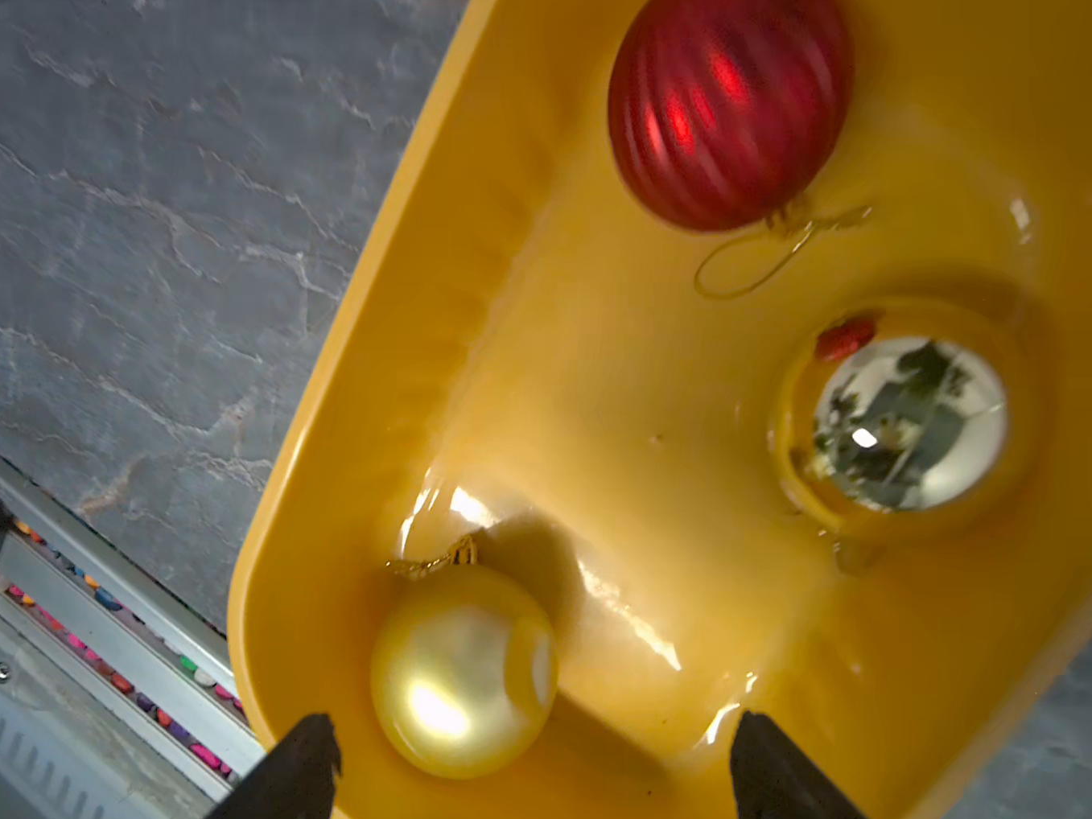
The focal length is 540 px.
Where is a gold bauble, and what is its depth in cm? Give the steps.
Pixel: (463, 668)
Endpoints: (381, 628), (546, 717)
Span in pixels = √((546 − 381)² + (717 − 628)²) = 187 px
Actual span ≈ 5.4 cm
Distance = focal length × actual span / span in pixels = 540 × 5.4 / 187 = 15.6 cm
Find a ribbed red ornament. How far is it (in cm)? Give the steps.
Pixel: (731, 76)
Endpoints: (608, 102), (848, 102)
Span in pixels = 848 − 608 = 240 px
Actual span ≈ 5.4 cm
Distance = focal length × actual span / span in pixels = 540 × 5.4 / 240 = 12.2 cm
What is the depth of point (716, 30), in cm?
11.5
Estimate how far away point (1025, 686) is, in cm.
11.4
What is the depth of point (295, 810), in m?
0.080
